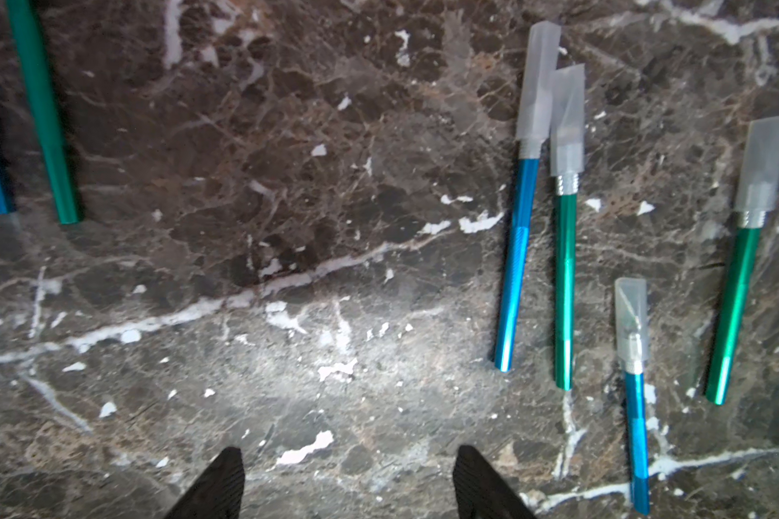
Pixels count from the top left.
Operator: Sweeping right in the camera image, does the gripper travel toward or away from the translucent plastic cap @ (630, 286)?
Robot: toward
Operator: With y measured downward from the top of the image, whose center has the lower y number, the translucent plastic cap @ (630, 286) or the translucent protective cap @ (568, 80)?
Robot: the translucent protective cap
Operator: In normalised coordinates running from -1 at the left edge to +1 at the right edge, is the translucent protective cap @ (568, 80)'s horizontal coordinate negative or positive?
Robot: positive
